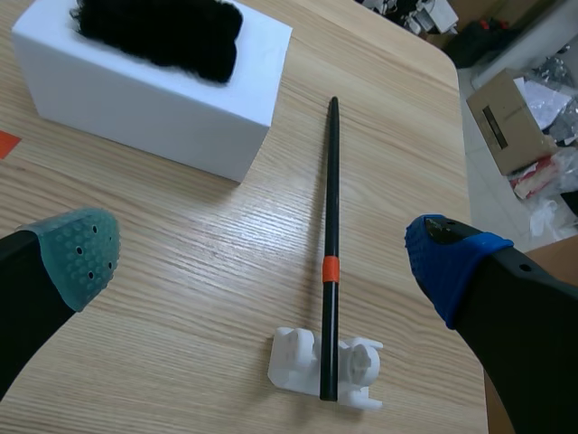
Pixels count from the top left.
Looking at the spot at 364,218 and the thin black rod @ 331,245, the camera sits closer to the thin black rod @ 331,245.
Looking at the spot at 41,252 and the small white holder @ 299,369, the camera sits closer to the spot at 41,252.
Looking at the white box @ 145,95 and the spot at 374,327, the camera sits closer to the white box @ 145,95.
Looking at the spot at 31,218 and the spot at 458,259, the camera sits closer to the spot at 458,259.
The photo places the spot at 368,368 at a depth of 21 centimetres.
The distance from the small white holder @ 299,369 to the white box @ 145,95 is 19 centimetres.
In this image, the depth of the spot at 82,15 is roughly 20 centimetres.
